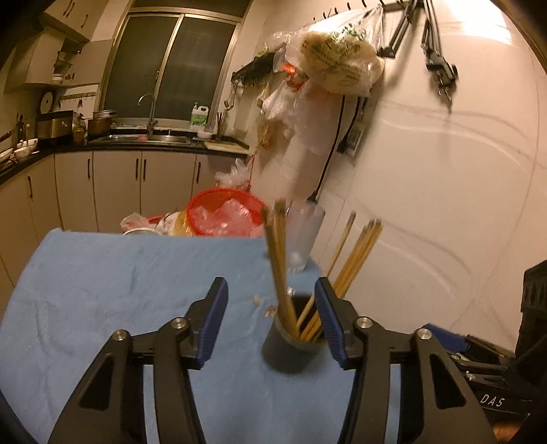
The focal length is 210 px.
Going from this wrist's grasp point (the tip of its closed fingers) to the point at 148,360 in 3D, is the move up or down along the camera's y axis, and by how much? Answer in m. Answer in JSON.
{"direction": "down", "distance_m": 0.020}

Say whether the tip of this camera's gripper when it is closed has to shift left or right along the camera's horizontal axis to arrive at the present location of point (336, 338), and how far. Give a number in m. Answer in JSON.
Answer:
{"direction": "right", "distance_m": 0.028}

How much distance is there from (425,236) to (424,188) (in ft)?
0.341

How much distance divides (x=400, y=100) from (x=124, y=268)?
722mm

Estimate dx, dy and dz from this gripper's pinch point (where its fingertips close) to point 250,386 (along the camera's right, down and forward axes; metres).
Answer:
(-0.028, 0.172, 0.085)

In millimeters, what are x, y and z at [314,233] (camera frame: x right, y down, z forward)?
(88, 13, 439)

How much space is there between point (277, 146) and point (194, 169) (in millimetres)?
607

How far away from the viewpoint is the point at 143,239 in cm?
41.4

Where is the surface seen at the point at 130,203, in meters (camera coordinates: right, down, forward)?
(-0.961, -0.165, 1.179)

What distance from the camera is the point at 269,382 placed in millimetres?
227

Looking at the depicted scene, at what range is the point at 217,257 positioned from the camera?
44.4 centimetres

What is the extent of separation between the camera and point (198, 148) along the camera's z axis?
1.203 m

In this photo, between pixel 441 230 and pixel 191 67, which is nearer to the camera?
pixel 441 230

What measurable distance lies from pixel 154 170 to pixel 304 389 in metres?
1.352

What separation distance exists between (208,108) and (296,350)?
1.889 meters

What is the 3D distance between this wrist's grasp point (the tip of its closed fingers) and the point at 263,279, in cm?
30.3

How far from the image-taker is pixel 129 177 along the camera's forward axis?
109.7cm

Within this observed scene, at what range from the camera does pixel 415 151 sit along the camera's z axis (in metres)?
0.371

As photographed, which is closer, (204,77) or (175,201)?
(175,201)

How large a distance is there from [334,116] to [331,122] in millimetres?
24

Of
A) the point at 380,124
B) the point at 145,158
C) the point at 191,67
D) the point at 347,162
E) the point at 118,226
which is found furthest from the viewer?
the point at 191,67

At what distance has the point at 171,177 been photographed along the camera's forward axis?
1.223m

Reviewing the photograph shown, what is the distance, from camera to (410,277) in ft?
1.267

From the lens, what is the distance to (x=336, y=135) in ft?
1.920

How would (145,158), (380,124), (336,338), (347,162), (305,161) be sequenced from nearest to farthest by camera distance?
1. (336,338)
2. (380,124)
3. (347,162)
4. (305,161)
5. (145,158)

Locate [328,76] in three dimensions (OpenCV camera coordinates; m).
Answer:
(0.144, -0.391, 0.428)
